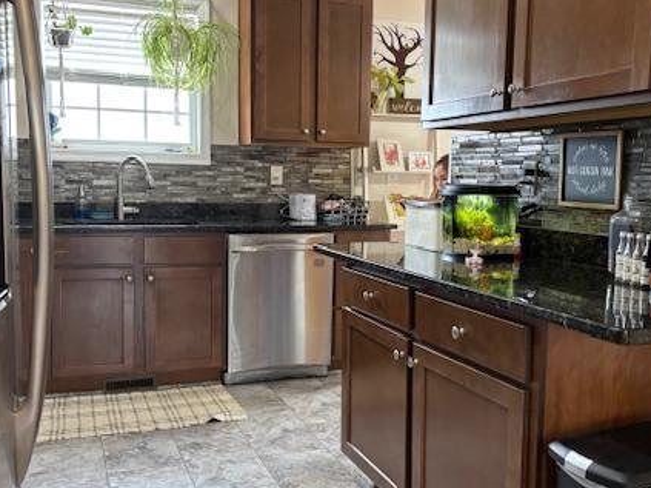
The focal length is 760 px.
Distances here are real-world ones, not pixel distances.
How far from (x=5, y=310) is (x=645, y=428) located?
1.41m

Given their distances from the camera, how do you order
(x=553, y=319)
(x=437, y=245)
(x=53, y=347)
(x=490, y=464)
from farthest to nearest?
(x=53, y=347) > (x=437, y=245) > (x=490, y=464) > (x=553, y=319)

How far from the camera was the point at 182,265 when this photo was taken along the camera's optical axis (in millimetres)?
4196

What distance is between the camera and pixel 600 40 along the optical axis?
1943mm

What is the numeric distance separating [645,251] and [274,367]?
8.94ft

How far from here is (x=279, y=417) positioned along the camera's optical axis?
377 cm

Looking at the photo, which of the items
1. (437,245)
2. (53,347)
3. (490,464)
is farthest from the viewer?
(53,347)

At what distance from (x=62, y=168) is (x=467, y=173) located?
2.50 meters

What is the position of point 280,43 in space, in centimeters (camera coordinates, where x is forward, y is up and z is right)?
(450, 117, -26)

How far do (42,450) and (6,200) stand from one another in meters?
2.39

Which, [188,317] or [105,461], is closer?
[105,461]

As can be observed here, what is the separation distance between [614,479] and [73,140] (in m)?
3.82

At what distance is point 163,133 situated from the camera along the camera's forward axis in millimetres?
4763

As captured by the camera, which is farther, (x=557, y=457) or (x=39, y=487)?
(x=39, y=487)

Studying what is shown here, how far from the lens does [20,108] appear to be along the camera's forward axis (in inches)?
74.8

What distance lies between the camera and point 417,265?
2434 millimetres

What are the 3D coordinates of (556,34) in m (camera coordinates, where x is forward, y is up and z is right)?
(2.12, 0.58, 0.64)

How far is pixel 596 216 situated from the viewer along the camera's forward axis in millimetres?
2445

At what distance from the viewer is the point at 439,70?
274 centimetres

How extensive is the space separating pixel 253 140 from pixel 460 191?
7.26 ft

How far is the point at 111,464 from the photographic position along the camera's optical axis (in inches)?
123

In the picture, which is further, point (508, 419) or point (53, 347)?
point (53, 347)

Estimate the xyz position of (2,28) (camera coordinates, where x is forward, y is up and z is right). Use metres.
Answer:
(1.10, 0.31, -0.46)
